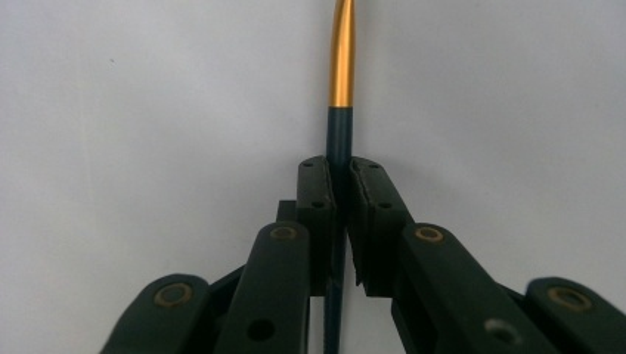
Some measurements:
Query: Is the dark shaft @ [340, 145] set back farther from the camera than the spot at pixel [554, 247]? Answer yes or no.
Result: No
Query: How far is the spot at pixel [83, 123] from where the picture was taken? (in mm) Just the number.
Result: 111
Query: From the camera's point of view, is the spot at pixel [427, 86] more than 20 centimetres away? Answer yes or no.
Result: No
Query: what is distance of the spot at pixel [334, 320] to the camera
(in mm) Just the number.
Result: 101
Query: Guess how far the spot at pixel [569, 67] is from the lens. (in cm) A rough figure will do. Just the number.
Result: 10
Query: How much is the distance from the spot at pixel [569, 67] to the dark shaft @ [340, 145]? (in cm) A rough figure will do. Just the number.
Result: 8
